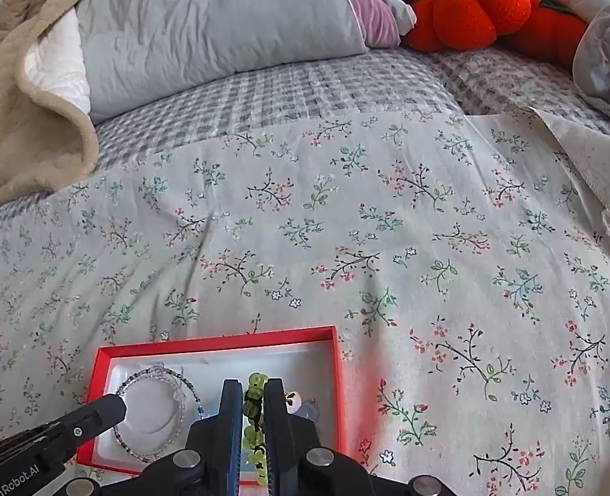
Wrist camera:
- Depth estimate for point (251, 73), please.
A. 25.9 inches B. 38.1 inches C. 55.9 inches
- A
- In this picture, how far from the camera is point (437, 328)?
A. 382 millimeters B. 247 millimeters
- B
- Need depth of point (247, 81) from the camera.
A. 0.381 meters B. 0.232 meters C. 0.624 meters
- C
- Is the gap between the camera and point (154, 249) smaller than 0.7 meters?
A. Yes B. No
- A
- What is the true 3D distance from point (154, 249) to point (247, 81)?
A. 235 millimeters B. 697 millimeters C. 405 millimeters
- C
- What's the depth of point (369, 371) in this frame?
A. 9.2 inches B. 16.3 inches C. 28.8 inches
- A
